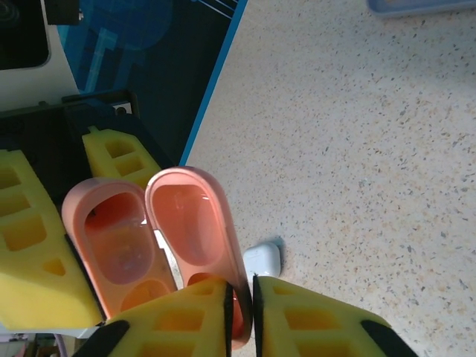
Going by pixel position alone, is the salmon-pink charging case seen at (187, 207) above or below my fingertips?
In the photo, the salmon-pink charging case seen at (187, 207) is above the fingertips.

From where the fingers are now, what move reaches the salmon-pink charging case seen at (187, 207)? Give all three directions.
That's 0.016 meters left, 0.028 meters up and 0.004 meters forward.

